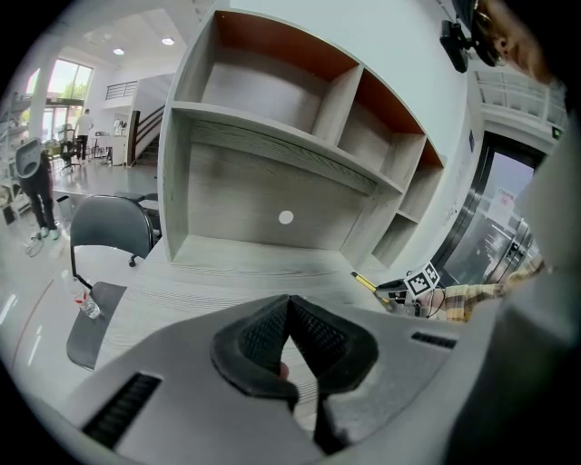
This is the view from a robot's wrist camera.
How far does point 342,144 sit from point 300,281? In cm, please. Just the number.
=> 43.6
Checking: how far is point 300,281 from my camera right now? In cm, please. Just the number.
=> 37.4
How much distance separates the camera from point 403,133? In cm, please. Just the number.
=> 34.1
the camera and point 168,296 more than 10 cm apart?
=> Yep.
